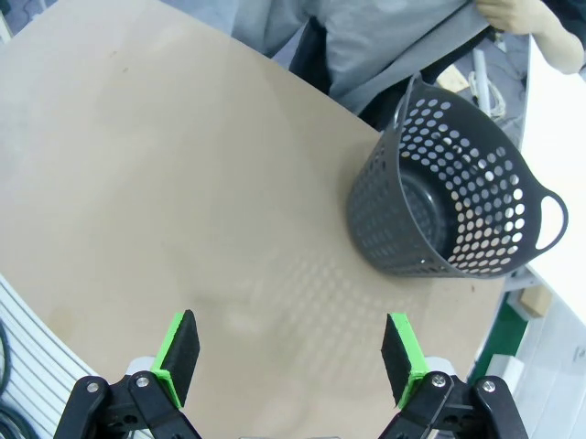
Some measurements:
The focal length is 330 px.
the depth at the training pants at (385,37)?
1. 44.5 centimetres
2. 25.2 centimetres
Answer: 1
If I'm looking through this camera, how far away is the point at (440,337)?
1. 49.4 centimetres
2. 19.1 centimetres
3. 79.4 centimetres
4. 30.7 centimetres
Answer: 1
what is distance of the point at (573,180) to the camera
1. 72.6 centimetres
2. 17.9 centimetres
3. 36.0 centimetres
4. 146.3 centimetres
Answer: 1
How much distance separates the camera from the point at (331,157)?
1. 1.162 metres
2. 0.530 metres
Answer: 2
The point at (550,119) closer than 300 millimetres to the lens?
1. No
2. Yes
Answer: 1
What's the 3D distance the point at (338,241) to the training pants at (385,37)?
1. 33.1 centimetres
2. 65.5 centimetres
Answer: 1
